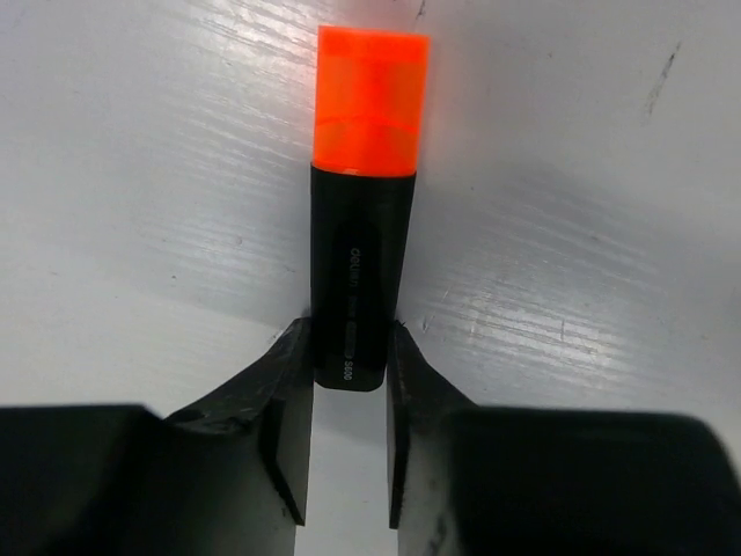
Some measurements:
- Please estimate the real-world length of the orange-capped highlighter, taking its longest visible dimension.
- 101 mm
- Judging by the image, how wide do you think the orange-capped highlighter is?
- 26 mm
